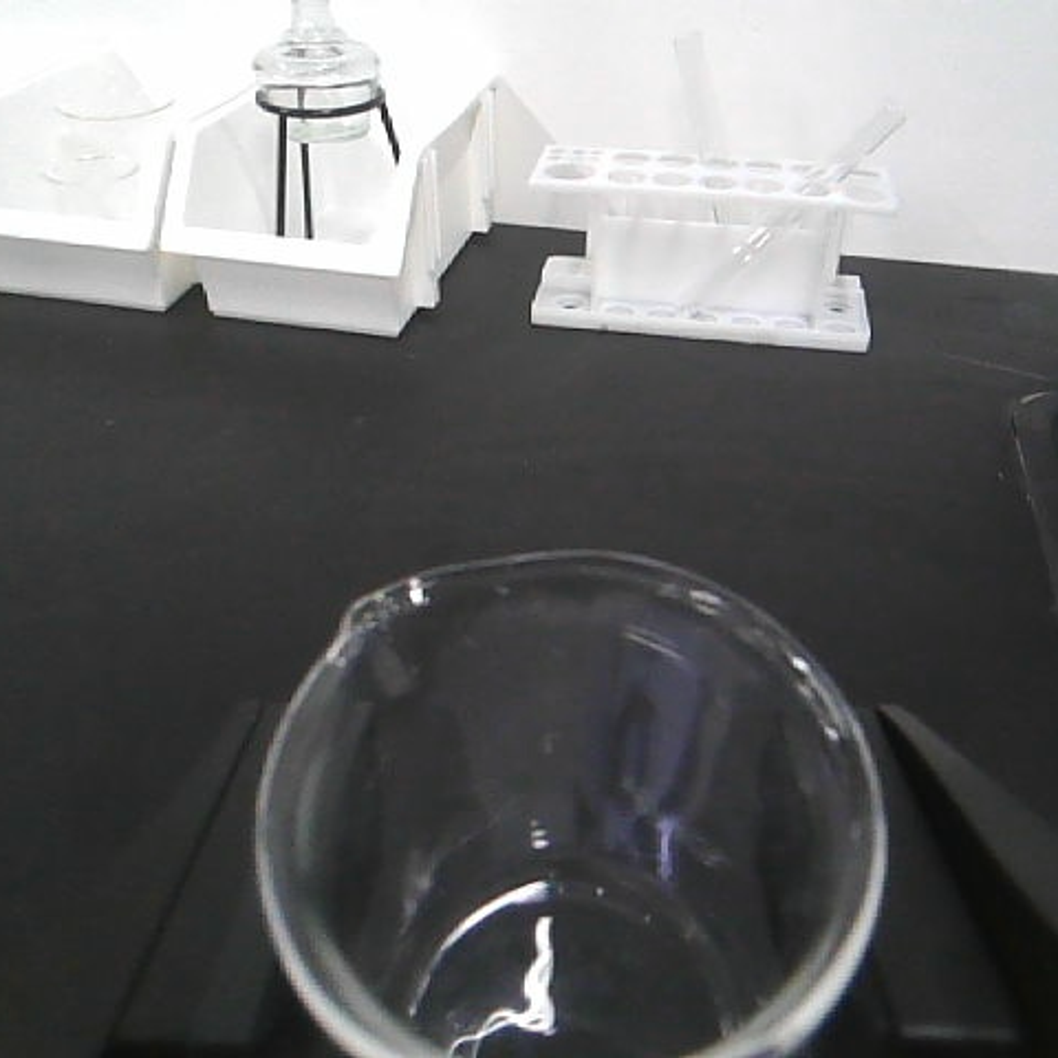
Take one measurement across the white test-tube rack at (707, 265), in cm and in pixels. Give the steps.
Physical span ≈ 11.0 cm
Edge pixels: (702, 338), (715, 158)
Span in the image = √((715 - 702)² + (338 - 158)²) = 180 px
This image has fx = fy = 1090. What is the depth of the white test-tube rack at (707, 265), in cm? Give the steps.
Depth = focal length · physical span / span in the image = 1090 · 11.0 / 180 = 66.6 cm
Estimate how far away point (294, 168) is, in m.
0.687
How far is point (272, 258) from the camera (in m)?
0.649
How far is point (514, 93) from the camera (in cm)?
79.5
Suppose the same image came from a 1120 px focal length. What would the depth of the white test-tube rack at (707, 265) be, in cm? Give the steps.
Depth = focal length · physical span / span in the image = 1120 · 11.0 / 180 = 68.4 cm
